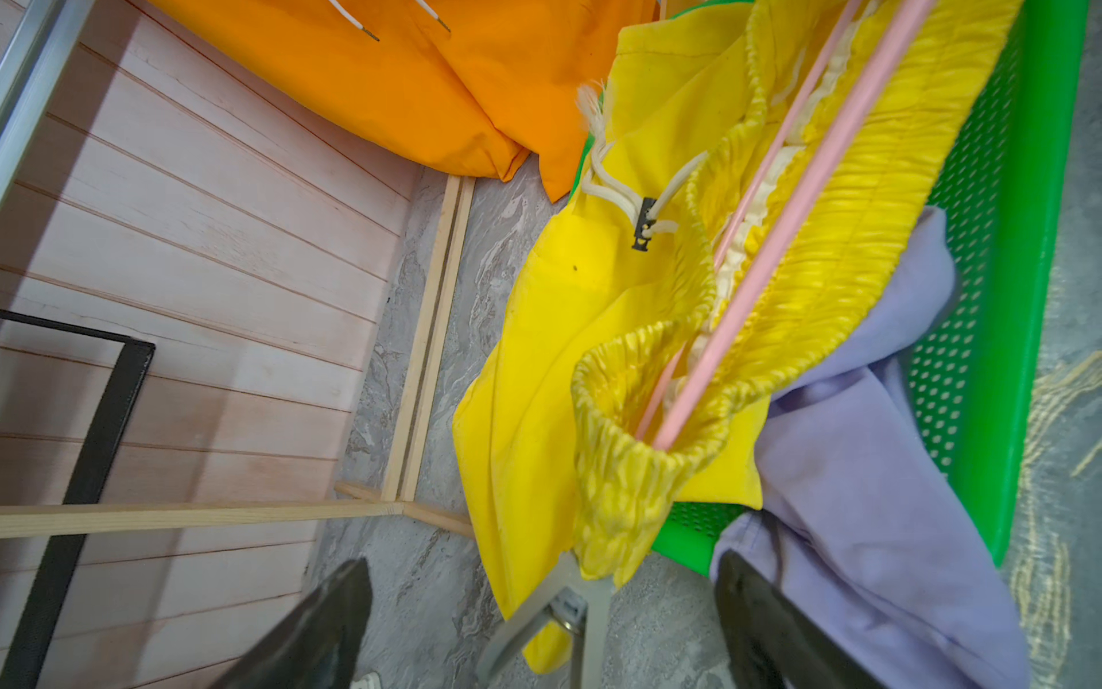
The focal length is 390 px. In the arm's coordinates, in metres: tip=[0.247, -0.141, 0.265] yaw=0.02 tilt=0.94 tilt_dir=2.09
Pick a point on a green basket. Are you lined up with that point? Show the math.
Green basket: pixel (1000, 182)
Going straight down, the gripper lands at: (698, 522)
Error right in the picture ≈ 0.163 m
Error up in the picture ≈ 0.153 m
Picture right, in the arm's axes = (cos(yaw), sin(yaw)) = (cos(0.02), sin(0.02)) = (1.000, 0.020)
Picture up, in the arm's axes = (-sin(yaw), cos(yaw)) = (-0.020, 1.000)
Move = error right · picture right + error up · picture up = 0.163 · (1.000, 0.020) + 0.153 · (-0.020, 1.000) = (0.160, 0.156) m
Goal = tip + move = (0.247, -0.141) + (0.160, 0.156) = (0.407, 0.015) m
Length of the move = √(0.160² + 0.156²) = 0.223 m
Lined up (within 0.02 m)? 0.223 ≥ 0.02, so no
